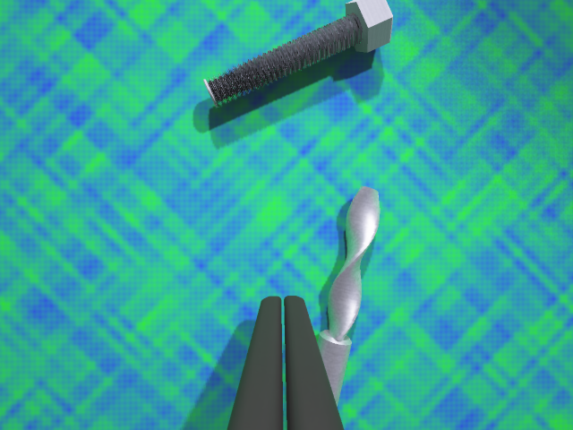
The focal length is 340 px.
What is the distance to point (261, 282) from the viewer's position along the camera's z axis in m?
0.12

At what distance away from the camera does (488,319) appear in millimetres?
126

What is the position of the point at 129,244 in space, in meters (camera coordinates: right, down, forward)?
(-0.056, 0.010, 0.121)

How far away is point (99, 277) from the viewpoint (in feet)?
0.40

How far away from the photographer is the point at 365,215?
116 mm

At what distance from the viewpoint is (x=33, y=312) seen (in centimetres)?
12.0

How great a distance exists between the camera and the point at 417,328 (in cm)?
12.5

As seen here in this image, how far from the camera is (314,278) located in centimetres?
12.3

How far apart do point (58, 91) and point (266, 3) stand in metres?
0.08

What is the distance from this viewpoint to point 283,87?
12.2cm

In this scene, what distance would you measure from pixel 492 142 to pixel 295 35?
82mm

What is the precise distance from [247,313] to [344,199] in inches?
2.13

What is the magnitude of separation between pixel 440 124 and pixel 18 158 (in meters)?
0.15

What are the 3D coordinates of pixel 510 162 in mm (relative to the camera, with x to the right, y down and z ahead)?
(83, -19, 126)

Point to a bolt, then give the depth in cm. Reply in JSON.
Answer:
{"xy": [328, 40], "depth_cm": 11.1}
